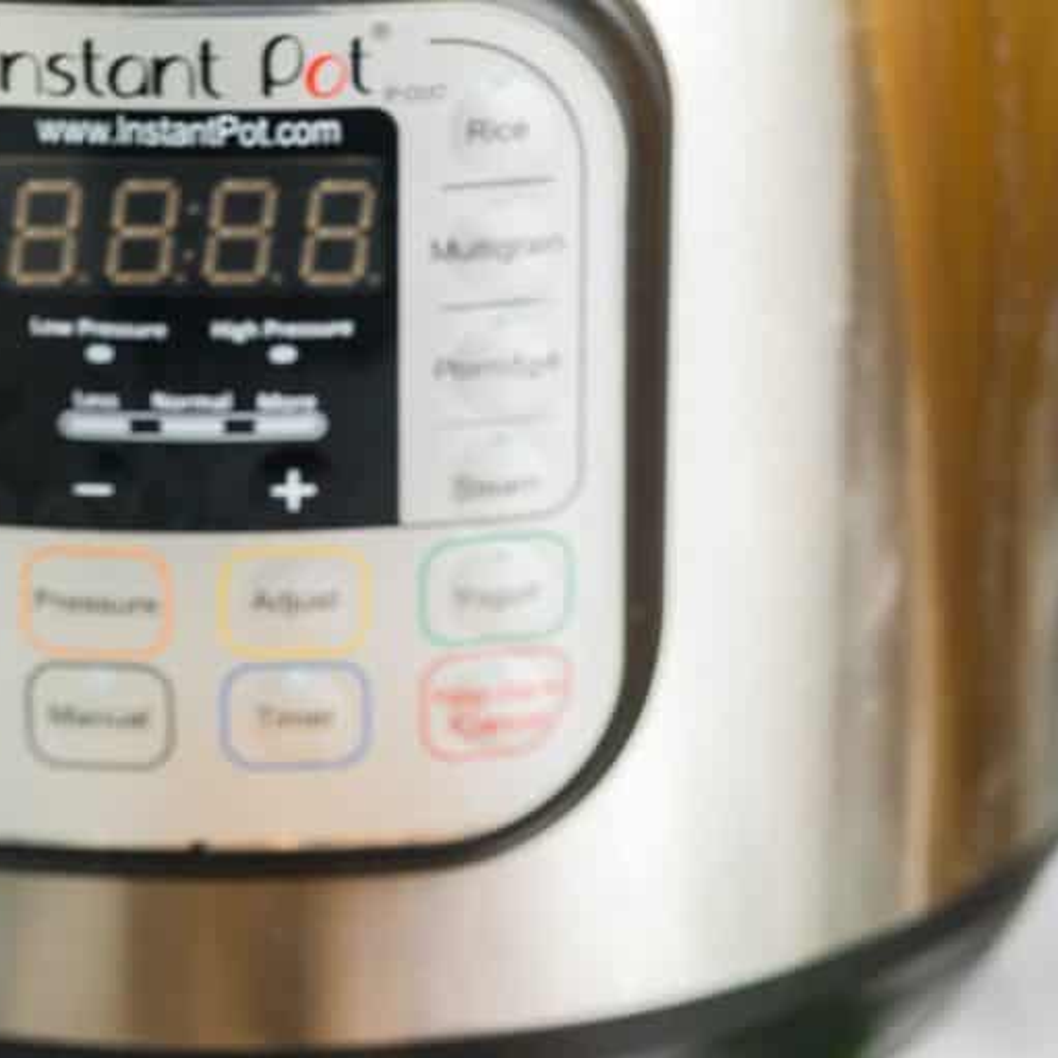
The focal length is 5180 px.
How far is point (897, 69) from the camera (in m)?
0.820
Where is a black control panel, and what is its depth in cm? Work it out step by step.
Pixel: (191, 317)
Edge pixels: (81, 114), (301, 524)
Size in pixels = sqrt((301 - 81)**2 + (524 - 114)**2) = 465 px
True size ~ 7.1 cm
Depth = focal length * true size / size in pixels = 5180 * 7.1 / 465 = 79.1 cm
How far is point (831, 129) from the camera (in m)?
0.815
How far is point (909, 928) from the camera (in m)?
0.887
